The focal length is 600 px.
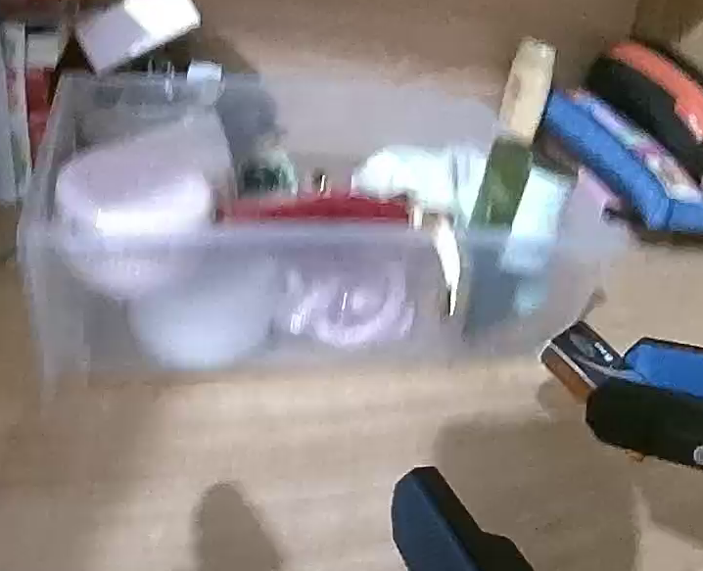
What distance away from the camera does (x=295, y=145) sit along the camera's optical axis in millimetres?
354

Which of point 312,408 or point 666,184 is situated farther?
point 666,184

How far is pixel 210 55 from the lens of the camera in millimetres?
412

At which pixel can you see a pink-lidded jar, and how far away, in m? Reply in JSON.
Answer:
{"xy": [133, 203], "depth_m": 0.196}

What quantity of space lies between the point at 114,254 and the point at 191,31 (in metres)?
0.276

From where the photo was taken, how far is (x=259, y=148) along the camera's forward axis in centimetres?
34.9

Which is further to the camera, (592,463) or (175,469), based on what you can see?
(592,463)

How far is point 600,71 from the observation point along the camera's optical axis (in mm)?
488

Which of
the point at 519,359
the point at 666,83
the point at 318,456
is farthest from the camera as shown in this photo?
the point at 666,83

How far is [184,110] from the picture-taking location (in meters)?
0.317

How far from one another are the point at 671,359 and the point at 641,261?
27.8cm

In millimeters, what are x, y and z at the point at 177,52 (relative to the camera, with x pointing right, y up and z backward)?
(-108, 156, -366)

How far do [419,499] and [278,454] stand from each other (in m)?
0.122

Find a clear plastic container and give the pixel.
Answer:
(314, 269)

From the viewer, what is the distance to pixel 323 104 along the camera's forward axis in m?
0.340

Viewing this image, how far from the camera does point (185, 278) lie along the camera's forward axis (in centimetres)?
20.2

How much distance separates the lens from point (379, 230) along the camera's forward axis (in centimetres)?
21.3

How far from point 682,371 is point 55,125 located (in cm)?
25.6

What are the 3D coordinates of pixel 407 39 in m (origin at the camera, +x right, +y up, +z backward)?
(0.054, 0.196, -0.460)
